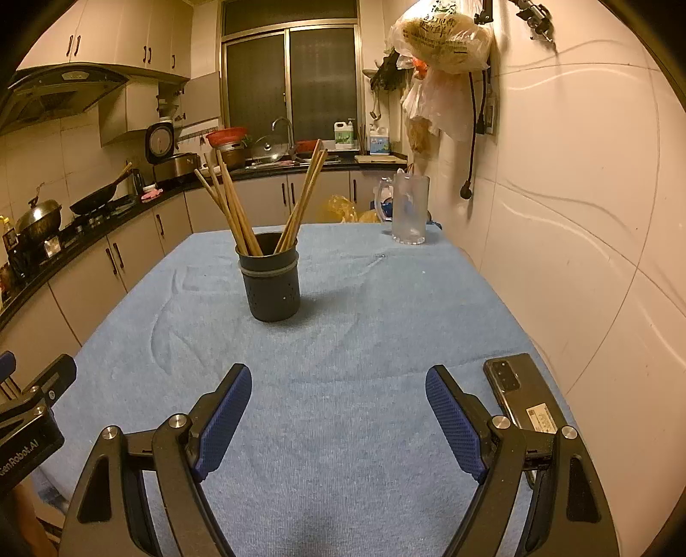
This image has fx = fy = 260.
Input: I'm trying to figure out how much farther back pixel [281, 305] is than pixel [528, 364]. Any idea?
Output: 9.2 centimetres.
Input: Range to pixel [217, 435]?
Output: 7.3 centimetres.
Input: Tell me which of pixel [361, 498] and pixel [142, 132] sits nearer to the lens.
Output: Pixel [361, 498].
Input: which one is more distant pixel [348, 190] or pixel [338, 300]
Output: Pixel [348, 190].
Input: Determine the distance from pixel [142, 132] to pixel [528, 364].
Output: 215.9 centimetres.
